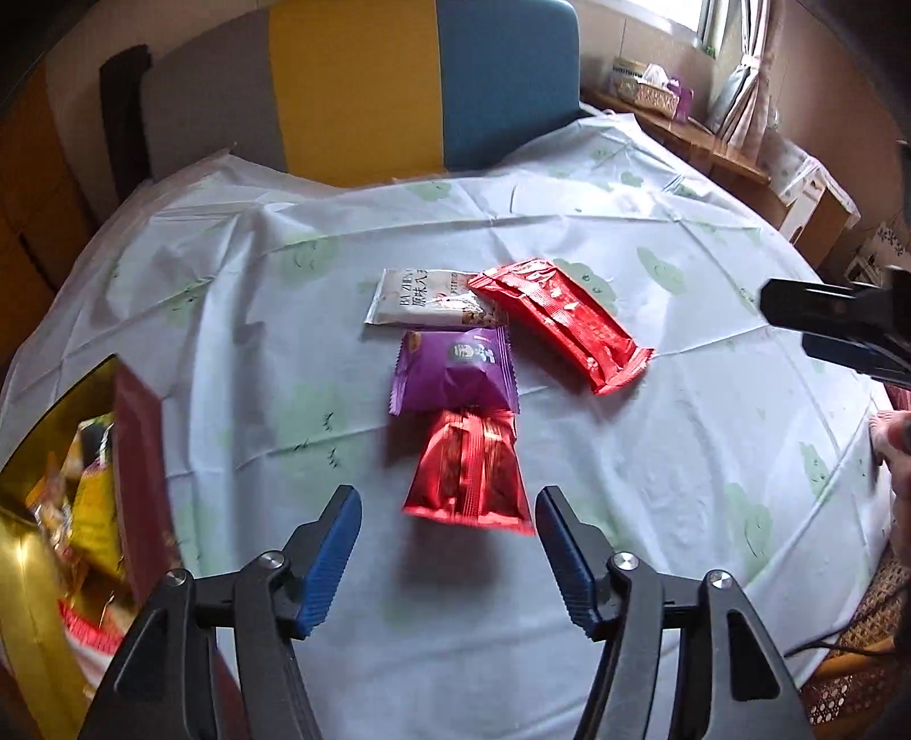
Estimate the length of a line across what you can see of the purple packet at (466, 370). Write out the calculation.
Physical size: about 6.0 cm
Endpoints: (393, 372), (512, 370)
Apparent size = sqrt((512 - 393)^2 + (372 - 370)^2) = 119 px
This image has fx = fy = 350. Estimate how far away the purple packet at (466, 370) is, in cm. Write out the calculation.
Depth = focal length * physical size / apparent size = 350 * 6.0 / 119 = 17.6 cm
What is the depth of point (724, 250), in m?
0.301
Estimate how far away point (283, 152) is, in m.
0.596
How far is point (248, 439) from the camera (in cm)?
17.1
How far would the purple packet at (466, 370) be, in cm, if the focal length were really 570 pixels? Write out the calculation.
Depth = focal length * physical size / apparent size = 570 * 6.0 / 119 = 28.7 cm
